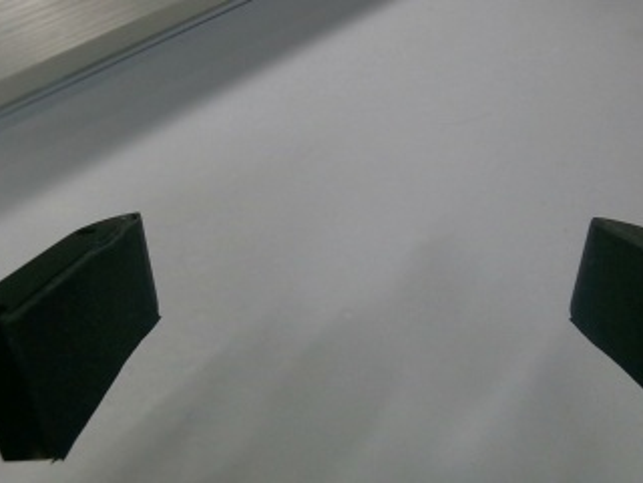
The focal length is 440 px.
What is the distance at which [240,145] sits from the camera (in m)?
0.17

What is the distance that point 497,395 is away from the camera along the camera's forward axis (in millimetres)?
127

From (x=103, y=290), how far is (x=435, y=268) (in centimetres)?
10.5

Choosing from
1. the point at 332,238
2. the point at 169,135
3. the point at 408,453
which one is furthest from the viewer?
the point at 169,135

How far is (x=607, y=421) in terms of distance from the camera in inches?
4.91

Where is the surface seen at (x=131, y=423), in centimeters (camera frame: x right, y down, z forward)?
(-5.2, 5.0, 12.0)

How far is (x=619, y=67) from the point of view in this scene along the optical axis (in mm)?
207

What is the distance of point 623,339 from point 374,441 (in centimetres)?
7.0

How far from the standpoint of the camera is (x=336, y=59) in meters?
0.20

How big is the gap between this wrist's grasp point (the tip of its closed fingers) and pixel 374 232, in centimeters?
4.4

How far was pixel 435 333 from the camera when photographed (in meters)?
0.14

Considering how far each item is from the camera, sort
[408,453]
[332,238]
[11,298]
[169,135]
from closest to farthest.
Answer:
[11,298]
[408,453]
[332,238]
[169,135]

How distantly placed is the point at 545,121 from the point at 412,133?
0.06m

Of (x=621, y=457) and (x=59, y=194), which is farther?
(x=59, y=194)

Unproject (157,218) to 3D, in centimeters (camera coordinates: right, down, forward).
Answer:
(-5.7, -0.8, 15.4)

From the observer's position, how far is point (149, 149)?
0.17m

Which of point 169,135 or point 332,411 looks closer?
point 332,411

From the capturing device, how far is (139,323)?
0.273 ft

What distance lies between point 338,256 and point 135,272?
7.8cm

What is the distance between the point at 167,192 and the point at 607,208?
6.53 inches

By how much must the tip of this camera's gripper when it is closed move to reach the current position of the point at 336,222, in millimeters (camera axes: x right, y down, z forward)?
(-8, -9, 44)

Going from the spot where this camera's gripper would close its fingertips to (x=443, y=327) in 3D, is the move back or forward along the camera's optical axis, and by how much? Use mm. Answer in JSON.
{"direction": "forward", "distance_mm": 26}

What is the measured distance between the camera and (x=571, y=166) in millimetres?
174

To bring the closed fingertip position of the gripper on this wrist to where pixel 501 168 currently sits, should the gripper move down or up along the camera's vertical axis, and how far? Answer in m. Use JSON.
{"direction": "up", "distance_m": 0.031}

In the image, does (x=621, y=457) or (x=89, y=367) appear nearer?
(x=89, y=367)

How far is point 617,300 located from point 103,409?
12.8 cm

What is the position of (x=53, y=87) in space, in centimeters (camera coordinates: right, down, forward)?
(-10.8, -6.2, 17.8)
